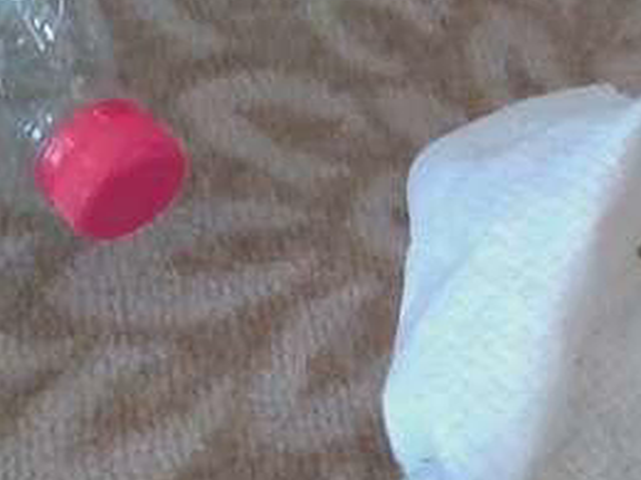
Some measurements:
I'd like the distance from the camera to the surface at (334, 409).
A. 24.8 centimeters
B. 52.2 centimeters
A
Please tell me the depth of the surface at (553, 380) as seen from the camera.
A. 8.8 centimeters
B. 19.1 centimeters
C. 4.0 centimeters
B
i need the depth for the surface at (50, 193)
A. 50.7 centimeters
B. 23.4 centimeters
B
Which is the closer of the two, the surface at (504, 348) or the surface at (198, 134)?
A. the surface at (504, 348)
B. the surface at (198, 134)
A
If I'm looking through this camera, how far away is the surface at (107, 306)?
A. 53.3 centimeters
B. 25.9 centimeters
B
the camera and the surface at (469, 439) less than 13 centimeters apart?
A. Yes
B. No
B
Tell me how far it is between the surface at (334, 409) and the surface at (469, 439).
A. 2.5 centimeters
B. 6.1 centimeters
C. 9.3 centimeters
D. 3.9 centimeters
B
